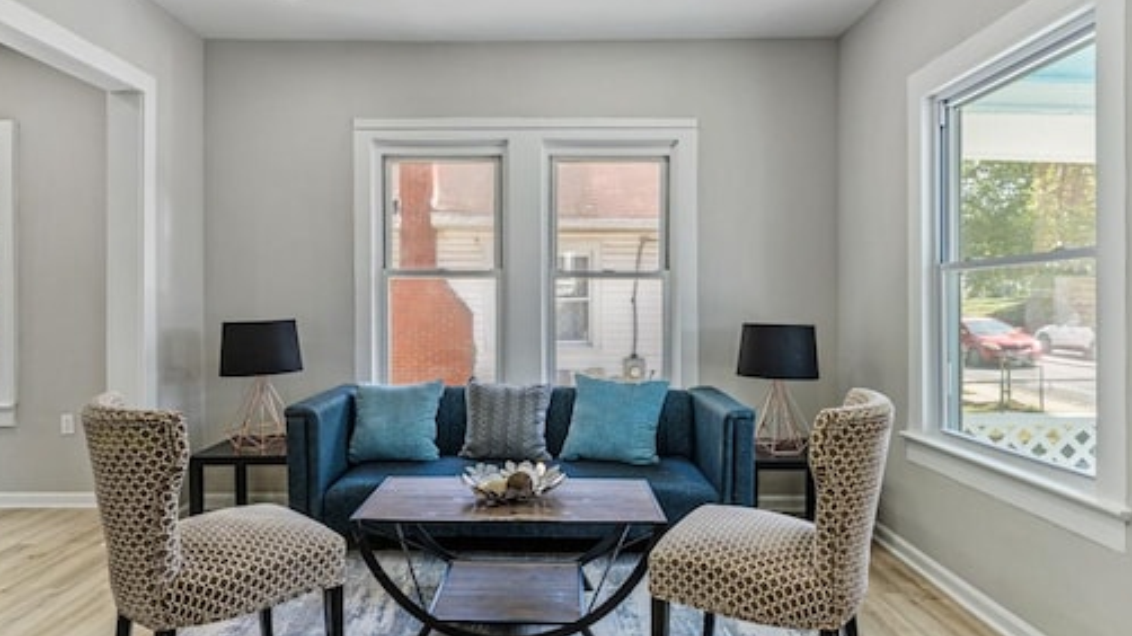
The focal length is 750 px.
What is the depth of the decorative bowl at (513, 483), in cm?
262.4
